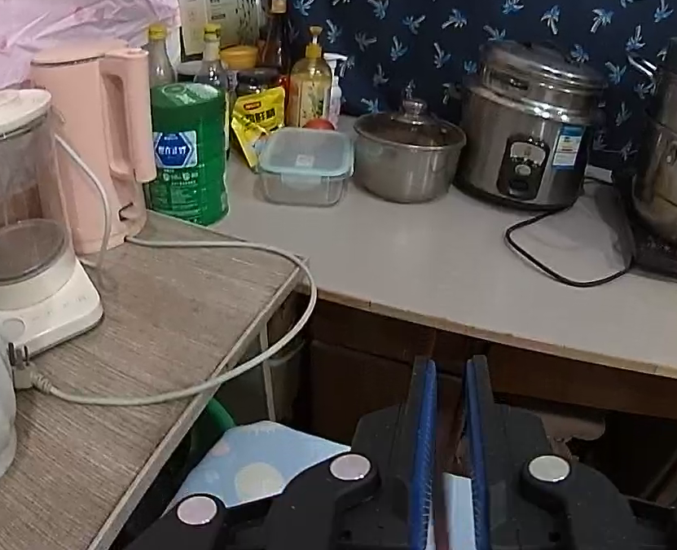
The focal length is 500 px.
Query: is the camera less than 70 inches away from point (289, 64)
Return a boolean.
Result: True
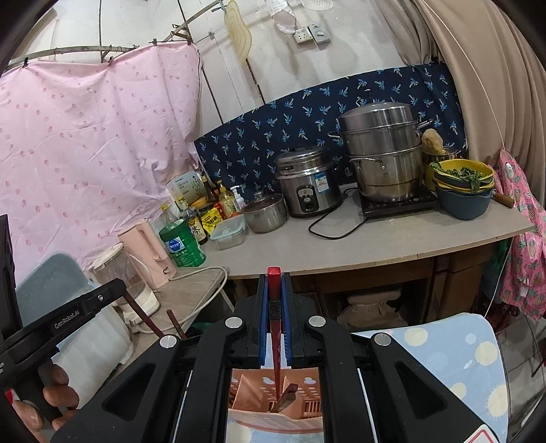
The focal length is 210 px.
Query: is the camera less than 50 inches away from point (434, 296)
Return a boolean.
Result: True
